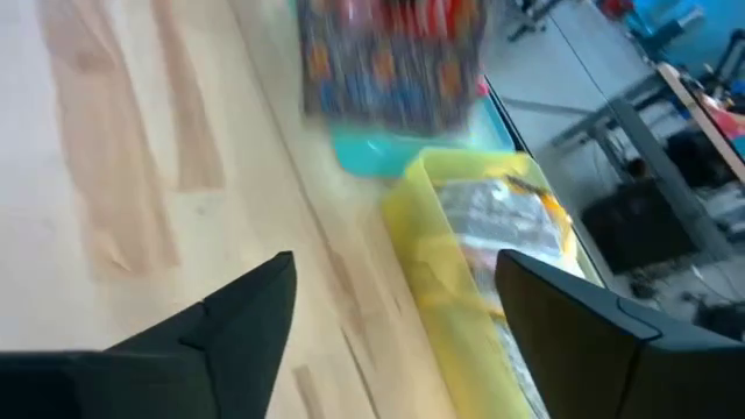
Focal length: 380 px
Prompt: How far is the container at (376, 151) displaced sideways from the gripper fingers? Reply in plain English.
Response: Approximately 6 mm to the left.

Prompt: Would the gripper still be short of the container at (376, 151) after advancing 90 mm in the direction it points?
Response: yes

